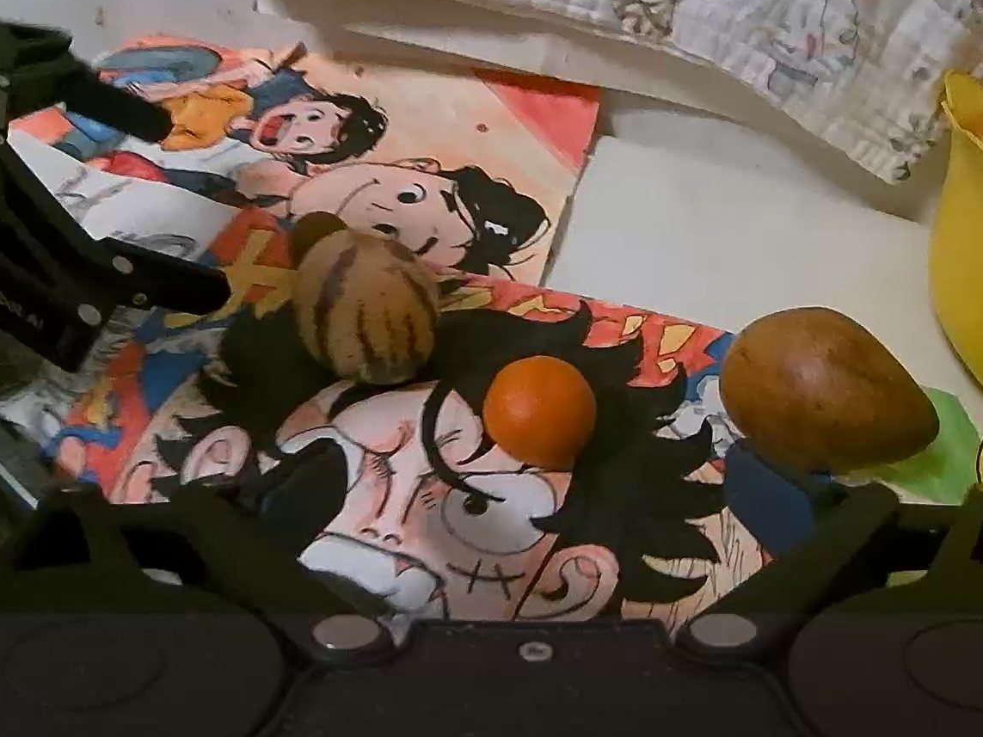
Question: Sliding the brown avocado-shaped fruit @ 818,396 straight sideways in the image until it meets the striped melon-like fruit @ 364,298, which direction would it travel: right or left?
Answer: left

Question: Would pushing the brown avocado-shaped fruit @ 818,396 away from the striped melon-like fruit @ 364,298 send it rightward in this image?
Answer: yes

